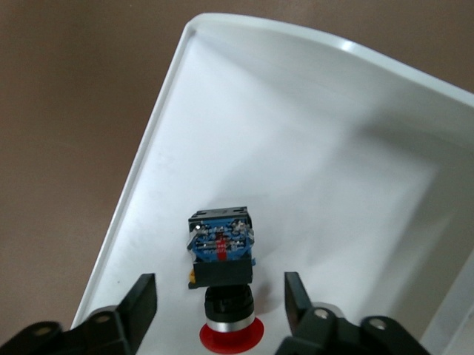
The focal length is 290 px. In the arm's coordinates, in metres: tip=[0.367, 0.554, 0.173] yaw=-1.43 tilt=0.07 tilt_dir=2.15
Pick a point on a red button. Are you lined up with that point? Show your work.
Red button: at (224, 289)
Where the gripper would land: (224, 264)
Gap right in the picture ≈ -0.001 m
Gap up in the picture ≈ -0.020 m
Picture right, in the arm's axes = (cos(yaw), sin(yaw)) = (cos(-1.43), sin(-1.43)) = (0.140, -0.990)
Picture up, in the arm's axes = (-sin(yaw), cos(yaw)) = (0.990, 0.140)
Move = gap right × picture right + gap up × picture up = -0.001 × (0.140, -0.990) + (-0.020) × (0.990, 0.140) = (-0.020, -0.002) m
Target = tip + move = (0.367, 0.554) + (-0.020, -0.002) = (0.347, 0.552) m
Distance to move = √((-0.020)² + (-0.002)²) = 0.02010 m
Lined up (within 0.02 m)? 0.02010 ≥ 0.02, so no
